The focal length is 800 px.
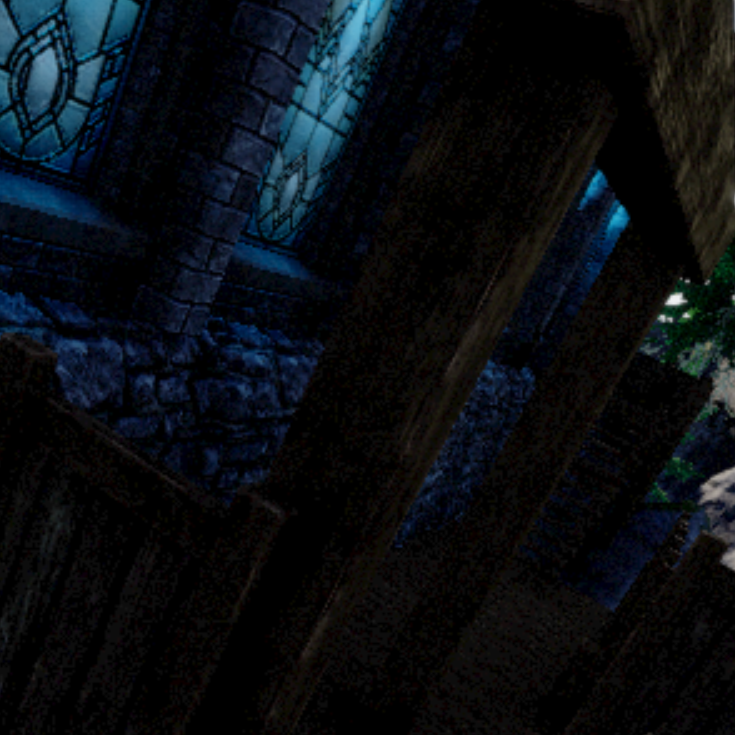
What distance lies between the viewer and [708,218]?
3.88 metres

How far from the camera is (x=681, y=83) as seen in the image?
2184 millimetres

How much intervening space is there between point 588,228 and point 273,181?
973 centimetres

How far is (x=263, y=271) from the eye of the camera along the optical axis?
7082 mm

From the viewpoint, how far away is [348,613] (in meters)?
2.28

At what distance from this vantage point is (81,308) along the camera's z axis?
18.0 ft

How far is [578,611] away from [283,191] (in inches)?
368

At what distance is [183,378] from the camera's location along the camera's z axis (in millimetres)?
6201

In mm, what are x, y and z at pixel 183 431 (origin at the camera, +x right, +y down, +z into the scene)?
(-1507, 525, 6280)

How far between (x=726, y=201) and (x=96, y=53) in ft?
11.4

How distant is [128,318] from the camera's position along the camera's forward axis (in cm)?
586

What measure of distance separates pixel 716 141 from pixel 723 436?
139 ft

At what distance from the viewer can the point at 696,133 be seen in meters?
2.66

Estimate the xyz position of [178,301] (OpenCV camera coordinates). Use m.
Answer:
(-1.40, -0.46, 5.75)

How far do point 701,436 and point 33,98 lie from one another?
43.6m

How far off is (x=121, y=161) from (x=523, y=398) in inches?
502

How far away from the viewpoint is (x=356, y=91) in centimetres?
762

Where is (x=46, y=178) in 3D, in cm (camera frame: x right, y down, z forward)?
(-200, -114, 487)
